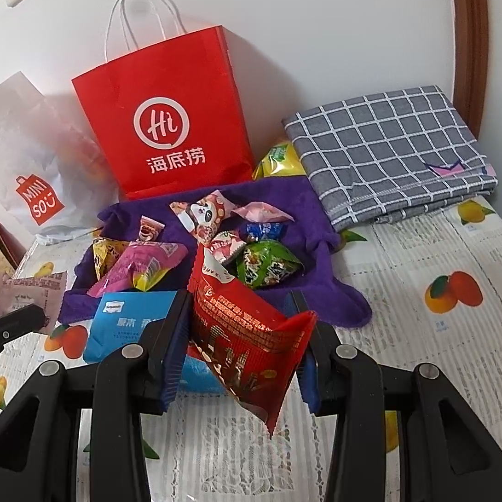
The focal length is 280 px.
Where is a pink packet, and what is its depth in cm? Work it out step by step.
Pixel: (257, 210)
Edge pixels: (233, 212), (284, 212)
Size in the image = 284 − 233 = 51 px
Real size ≈ 7.2 cm
Distance from the camera = focal length × real size / size in the image = 280 × 7.2 / 51 = 39.5 cm
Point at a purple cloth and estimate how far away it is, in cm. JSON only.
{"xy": [311, 237], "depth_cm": 32.8}
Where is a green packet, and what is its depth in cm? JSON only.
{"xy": [268, 262], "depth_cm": 29.5}
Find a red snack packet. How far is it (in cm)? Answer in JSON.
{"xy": [252, 347], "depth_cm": 8.4}
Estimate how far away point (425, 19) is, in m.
0.334
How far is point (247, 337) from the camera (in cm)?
8.5
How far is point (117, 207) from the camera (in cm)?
46.4
